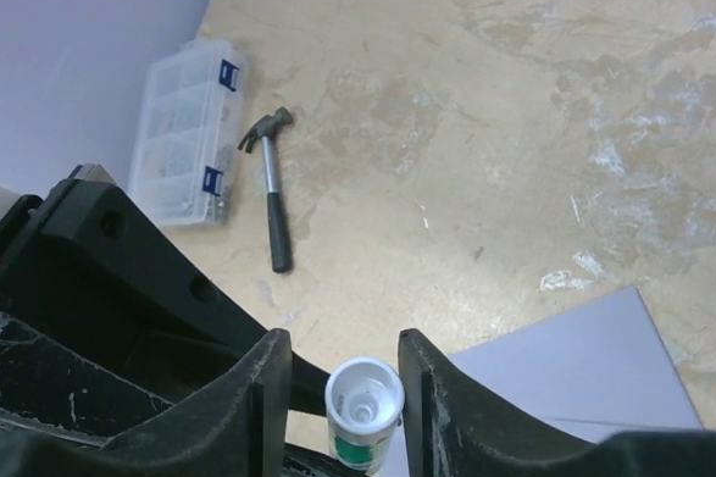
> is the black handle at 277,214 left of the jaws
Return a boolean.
true
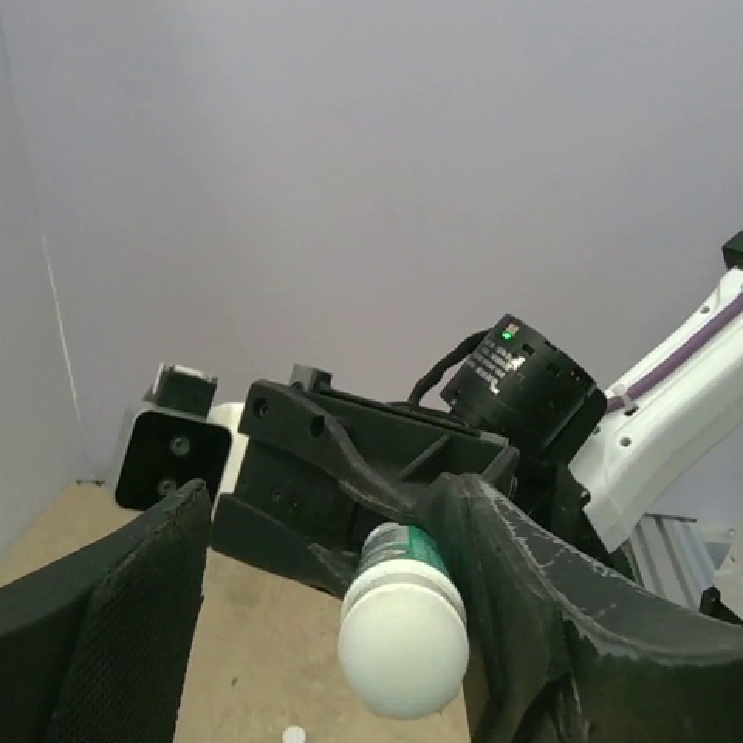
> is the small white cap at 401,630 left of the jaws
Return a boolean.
false
